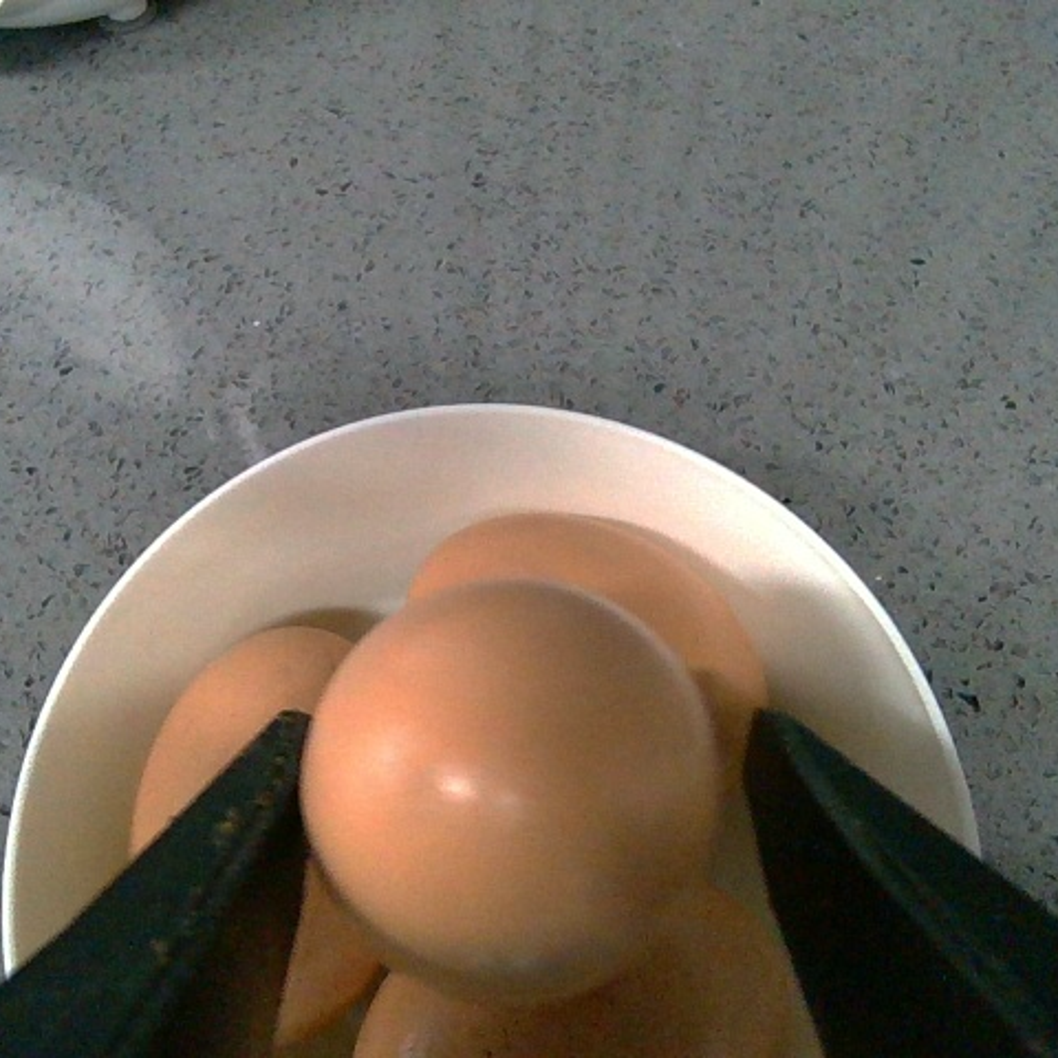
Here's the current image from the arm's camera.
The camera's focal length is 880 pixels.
* **true width of the egg at column 510, row 772:** 4.0 cm
* **farther from camera (the egg at column 510, row 772 vs the bowl at column 314, row 538):** the bowl
